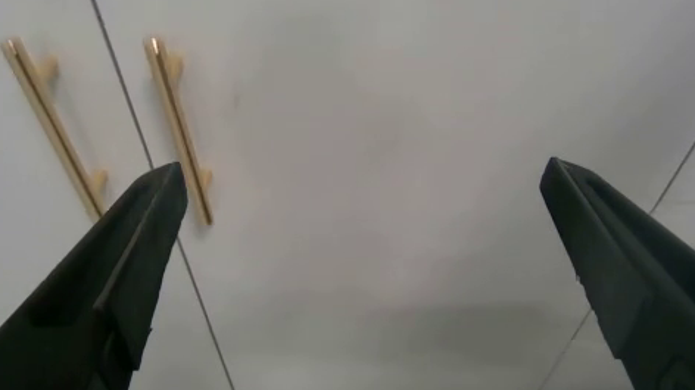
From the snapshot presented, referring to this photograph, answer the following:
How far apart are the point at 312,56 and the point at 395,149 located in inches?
3.60

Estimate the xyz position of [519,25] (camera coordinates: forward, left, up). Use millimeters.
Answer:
(273, -97, 97)

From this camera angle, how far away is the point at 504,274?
45.1 centimetres

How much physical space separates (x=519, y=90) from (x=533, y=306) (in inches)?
10.76

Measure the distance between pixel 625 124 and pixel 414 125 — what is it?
145mm

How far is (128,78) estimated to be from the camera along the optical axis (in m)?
0.287

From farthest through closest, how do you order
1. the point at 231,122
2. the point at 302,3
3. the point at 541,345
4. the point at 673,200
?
the point at 541,345 → the point at 673,200 → the point at 231,122 → the point at 302,3

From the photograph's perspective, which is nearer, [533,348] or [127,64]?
[127,64]

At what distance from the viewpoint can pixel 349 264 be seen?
431mm

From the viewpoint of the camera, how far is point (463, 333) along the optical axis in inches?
20.77

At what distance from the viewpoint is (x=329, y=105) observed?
0.307 meters

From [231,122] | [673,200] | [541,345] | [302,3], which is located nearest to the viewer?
[302,3]

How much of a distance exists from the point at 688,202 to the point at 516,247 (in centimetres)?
13.8

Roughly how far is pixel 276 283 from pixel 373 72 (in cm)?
24.0

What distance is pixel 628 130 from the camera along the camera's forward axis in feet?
1.090

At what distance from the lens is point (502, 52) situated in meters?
0.285

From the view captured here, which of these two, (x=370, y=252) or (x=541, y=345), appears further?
(x=541, y=345)

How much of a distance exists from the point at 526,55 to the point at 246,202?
222 mm

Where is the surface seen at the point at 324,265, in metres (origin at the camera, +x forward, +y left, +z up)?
(0.431, 0.022, -0.064)

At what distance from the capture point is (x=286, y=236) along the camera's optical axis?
0.401m

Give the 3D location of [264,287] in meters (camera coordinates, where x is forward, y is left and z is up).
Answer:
(0.453, 0.081, -0.089)

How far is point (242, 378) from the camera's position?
23.52 inches

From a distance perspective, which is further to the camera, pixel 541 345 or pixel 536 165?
pixel 541 345
